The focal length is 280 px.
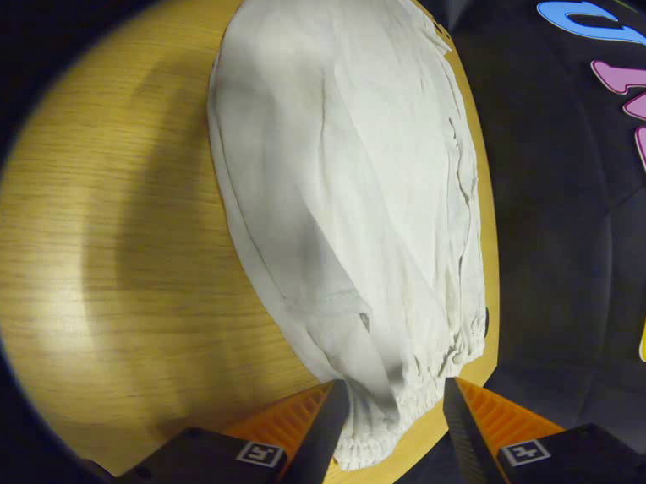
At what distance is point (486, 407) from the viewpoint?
0.075 meters

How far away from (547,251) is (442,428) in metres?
0.404

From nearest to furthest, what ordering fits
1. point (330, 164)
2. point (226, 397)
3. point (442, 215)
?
point (226, 397) → point (330, 164) → point (442, 215)

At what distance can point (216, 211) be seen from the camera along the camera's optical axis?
0.102 metres

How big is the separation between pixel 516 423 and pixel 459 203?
265 millimetres

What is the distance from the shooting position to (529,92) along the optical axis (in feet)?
1.231

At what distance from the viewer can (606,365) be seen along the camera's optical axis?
23.3 cm

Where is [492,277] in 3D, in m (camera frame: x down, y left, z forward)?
(0.070, -0.303, 0.415)

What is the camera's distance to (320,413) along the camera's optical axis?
87mm

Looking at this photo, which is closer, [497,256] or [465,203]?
[465,203]

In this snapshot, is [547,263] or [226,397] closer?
[226,397]

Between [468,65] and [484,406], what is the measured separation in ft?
2.615

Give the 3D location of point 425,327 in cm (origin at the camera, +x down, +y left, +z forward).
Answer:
(6.9, -7.1, 17.2)

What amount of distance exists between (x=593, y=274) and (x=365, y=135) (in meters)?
0.469

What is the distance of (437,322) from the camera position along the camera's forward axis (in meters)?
0.181

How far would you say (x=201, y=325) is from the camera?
0.090 metres

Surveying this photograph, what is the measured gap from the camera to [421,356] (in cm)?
16.3

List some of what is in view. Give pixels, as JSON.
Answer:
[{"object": "worktop", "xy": [100, 232]}]
